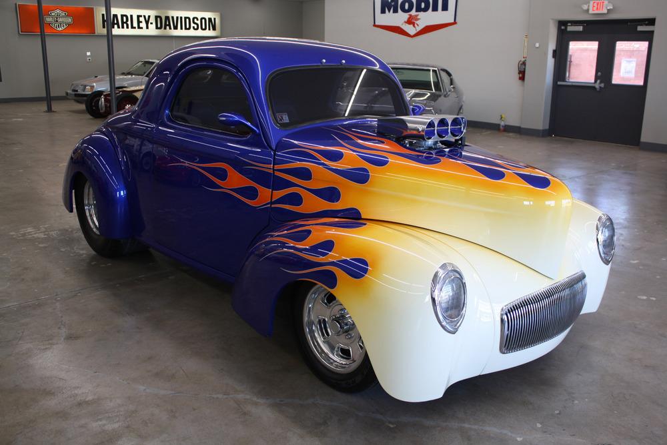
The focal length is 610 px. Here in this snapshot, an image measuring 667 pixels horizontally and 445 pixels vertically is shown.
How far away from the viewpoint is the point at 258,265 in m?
3.01

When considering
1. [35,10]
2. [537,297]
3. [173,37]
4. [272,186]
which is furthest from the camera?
[173,37]

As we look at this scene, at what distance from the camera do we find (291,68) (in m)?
3.58

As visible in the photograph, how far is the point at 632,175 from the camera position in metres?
8.59

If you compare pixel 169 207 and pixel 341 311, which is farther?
pixel 169 207

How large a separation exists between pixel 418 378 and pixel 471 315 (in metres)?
0.35

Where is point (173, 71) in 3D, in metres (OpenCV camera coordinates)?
(-1.05, -0.99, 3.96)

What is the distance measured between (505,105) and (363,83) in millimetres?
10383

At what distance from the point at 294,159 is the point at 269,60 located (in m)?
0.70

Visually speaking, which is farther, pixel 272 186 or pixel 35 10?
pixel 35 10

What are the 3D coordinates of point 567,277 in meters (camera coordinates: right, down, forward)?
(1.15, 0.27, 2.98)

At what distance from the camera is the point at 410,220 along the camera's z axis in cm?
292

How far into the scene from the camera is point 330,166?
3.11 m

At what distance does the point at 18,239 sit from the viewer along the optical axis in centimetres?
527

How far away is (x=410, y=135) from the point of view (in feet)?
10.5

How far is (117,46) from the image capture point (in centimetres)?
1966

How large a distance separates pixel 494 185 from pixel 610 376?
1260 mm

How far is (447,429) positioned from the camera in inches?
106

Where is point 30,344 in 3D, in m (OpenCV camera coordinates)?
(-1.71, 0.69, 3.41)

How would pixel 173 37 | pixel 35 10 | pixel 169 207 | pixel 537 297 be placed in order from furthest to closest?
1. pixel 173 37
2. pixel 35 10
3. pixel 169 207
4. pixel 537 297

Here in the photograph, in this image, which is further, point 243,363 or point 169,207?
point 169,207

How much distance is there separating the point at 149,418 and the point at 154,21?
19.9 m

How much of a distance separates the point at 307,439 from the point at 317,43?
2534 millimetres
